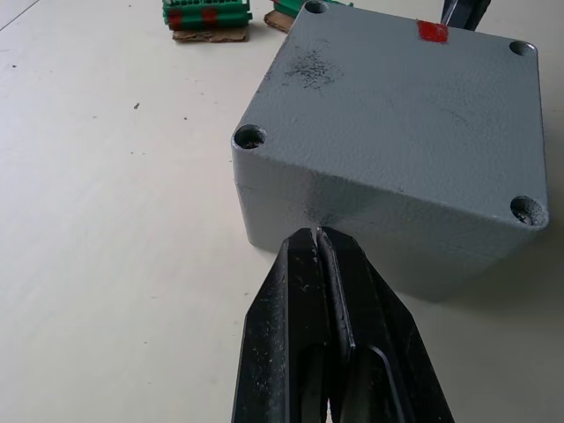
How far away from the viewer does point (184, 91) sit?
0.181 m
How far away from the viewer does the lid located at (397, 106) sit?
0.094 m
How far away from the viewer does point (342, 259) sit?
0.080 m
